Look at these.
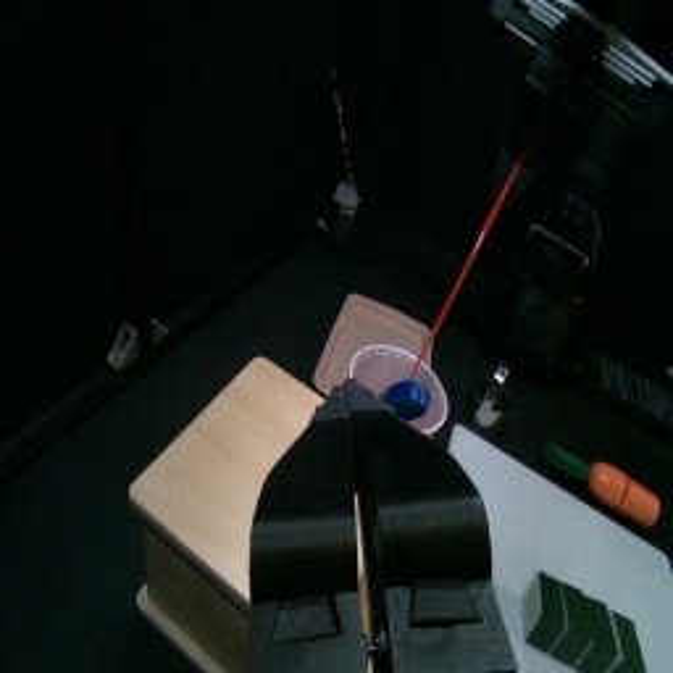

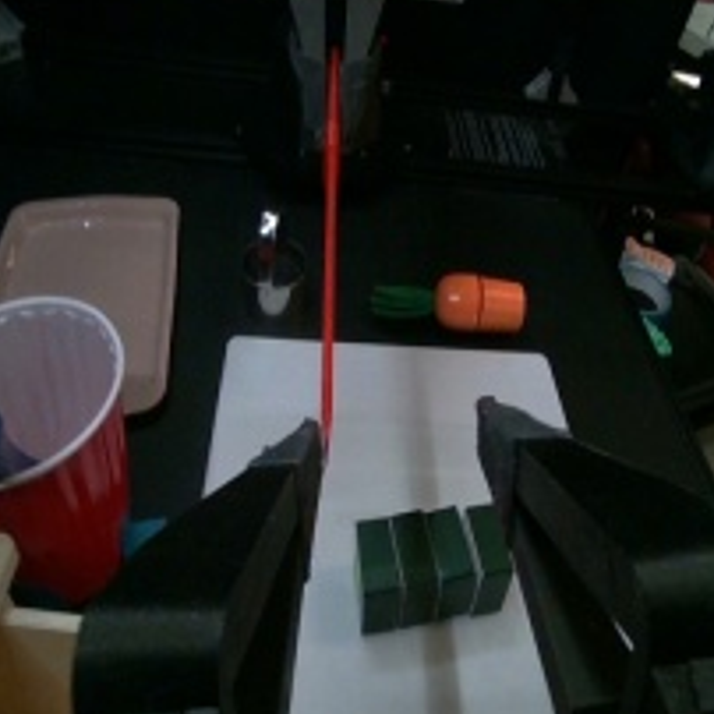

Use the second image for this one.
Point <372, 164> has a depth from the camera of 56 cm.
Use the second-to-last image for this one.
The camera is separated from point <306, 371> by 54 cm.
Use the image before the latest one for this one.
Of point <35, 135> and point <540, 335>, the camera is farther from point <540, 335>.
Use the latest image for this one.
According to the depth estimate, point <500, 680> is 29 cm from the camera.
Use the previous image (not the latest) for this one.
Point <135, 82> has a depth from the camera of 37 cm.
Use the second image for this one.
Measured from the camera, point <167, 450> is 37 cm away.
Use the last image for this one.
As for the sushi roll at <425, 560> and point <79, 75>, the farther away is point <79, 75>.
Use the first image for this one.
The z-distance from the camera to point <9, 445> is 38 cm.
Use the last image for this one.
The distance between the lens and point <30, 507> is 24 cm.
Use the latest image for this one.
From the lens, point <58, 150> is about 56 cm away.
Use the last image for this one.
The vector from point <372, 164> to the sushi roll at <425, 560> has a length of 36 cm.
